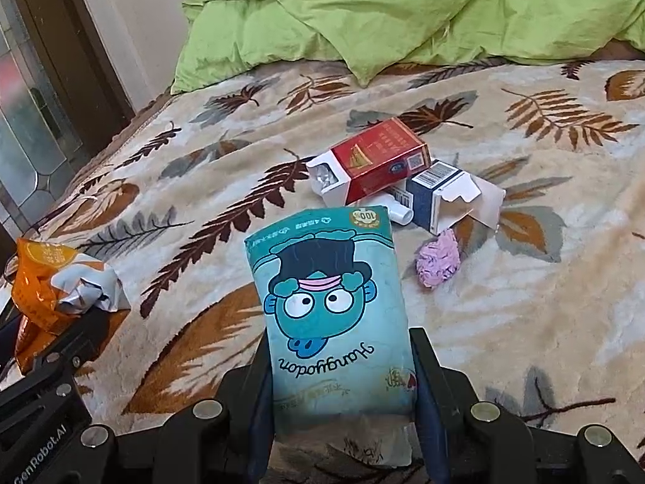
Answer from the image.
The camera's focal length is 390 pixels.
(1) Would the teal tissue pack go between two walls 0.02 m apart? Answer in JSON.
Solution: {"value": false}
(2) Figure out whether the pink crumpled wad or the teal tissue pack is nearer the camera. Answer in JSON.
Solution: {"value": "teal tissue pack"}
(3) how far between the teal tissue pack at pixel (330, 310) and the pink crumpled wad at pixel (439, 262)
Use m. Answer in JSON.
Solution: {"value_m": 0.151}
